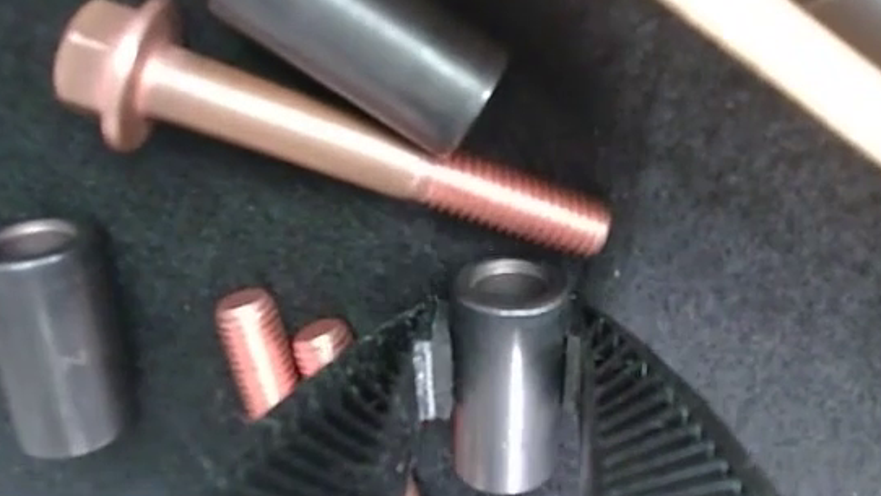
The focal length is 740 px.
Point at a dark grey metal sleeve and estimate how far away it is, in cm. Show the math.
Pixel: (509, 384)
Edge pixels: (515, 259), (515, 495)
Size in the image = 495 - 259 = 236 px
Actual size ≈ 3.8 cm
Distance from the camera = focal length · actual size / size in the image = 740 · 3.8 / 236 = 11.9 cm
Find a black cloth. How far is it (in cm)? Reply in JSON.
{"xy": [782, 319], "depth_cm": 12.8}
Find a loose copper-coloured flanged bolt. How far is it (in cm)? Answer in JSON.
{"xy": [327, 134], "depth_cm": 11.0}
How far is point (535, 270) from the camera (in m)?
0.120
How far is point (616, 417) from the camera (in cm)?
10.1
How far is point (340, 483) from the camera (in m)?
0.092
